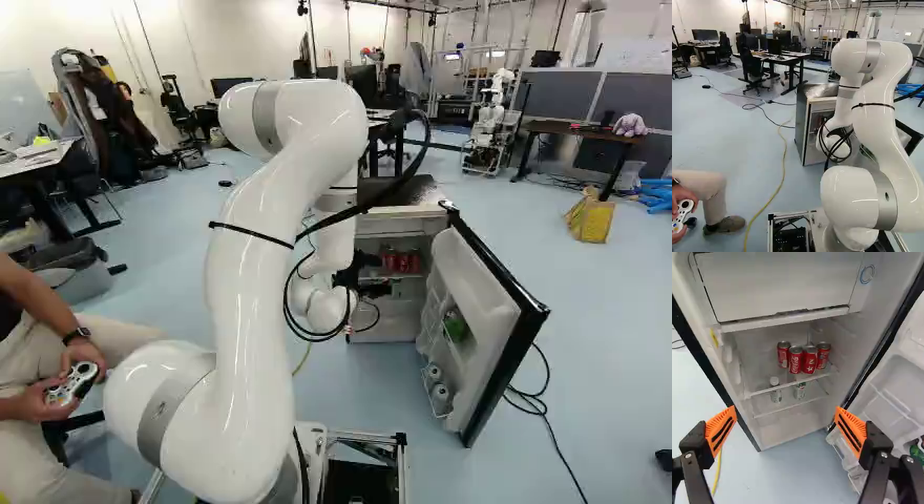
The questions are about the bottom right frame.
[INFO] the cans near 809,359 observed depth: 47.0 centimeters
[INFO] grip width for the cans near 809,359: 5.1 centimeters
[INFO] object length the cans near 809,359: 10.8 centimeters
